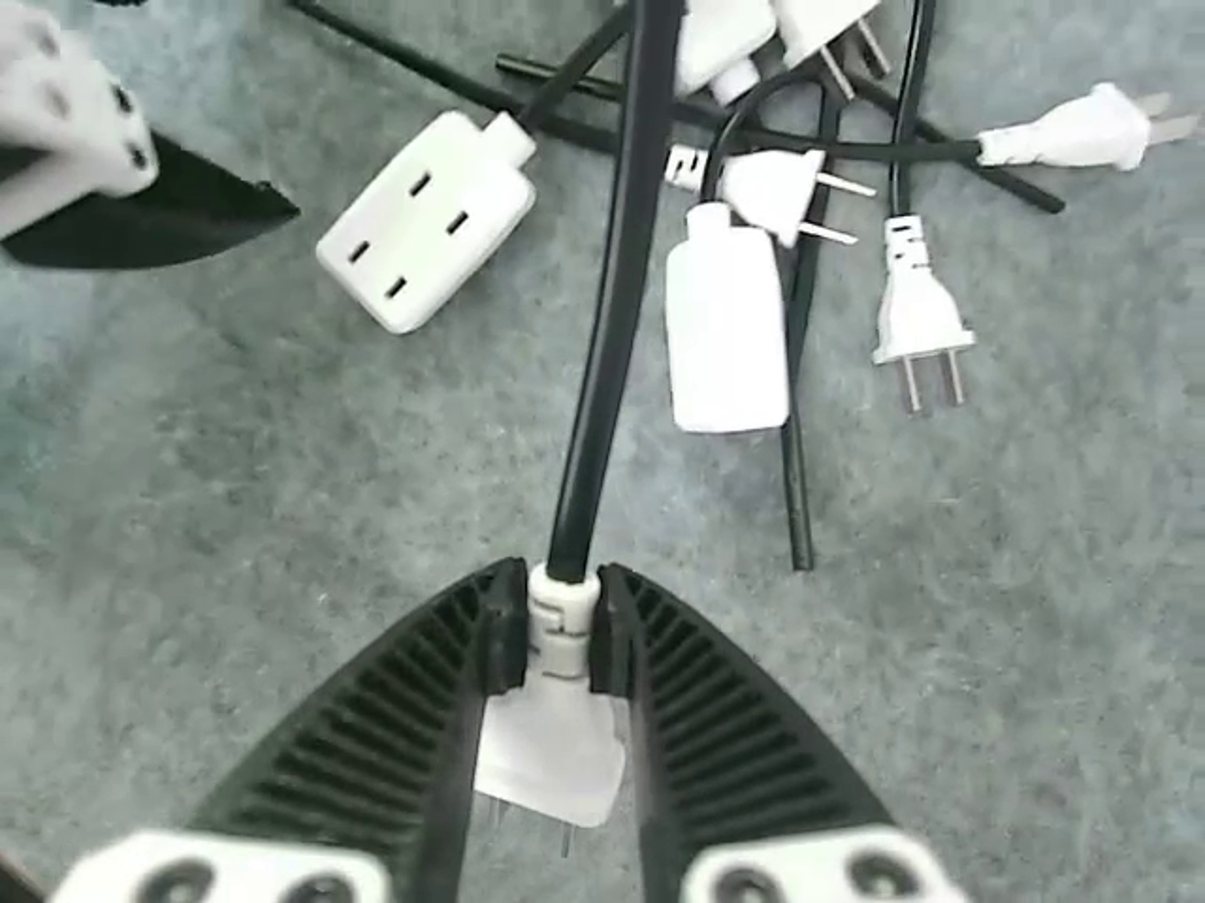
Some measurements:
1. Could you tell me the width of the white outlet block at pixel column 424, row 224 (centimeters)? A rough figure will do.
3 cm
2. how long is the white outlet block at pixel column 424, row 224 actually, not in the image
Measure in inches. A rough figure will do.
2 in
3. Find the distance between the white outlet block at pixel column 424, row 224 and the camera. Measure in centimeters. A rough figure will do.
21 cm
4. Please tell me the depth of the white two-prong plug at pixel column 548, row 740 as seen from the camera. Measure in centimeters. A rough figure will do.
13 cm
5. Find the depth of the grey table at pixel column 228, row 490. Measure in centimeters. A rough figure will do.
23 cm
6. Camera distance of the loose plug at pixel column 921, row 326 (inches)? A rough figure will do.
9 in
